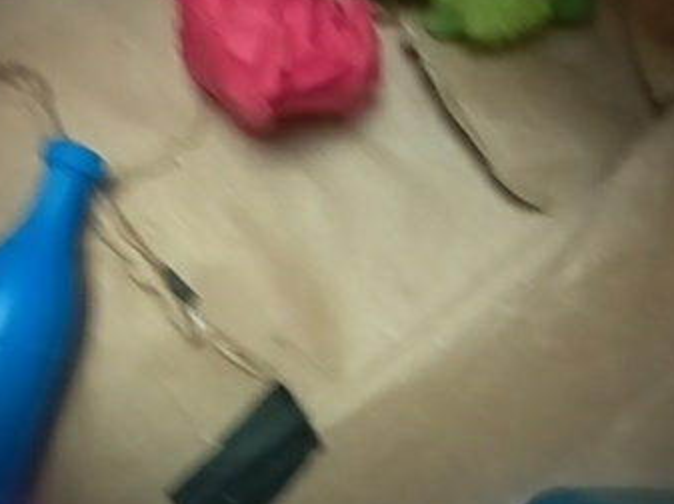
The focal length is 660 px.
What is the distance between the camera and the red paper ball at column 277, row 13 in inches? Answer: Roughly 6.6 in.
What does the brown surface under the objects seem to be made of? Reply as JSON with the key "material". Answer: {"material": "paper or cardboard"}
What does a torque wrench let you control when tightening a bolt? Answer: How much torque is applied
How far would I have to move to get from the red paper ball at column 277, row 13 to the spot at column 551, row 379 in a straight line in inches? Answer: They're about 4.6 in apart.
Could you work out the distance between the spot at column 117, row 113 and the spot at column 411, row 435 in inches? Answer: Somewhere around 5.1 in.
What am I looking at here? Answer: A blurry view of a blue bottle-shaped object, a crumpled pinkish-red item, something bright green and a dark tag-like piece near some string, all on a creased brown surface.
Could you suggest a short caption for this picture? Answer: Colorful items on brown paper
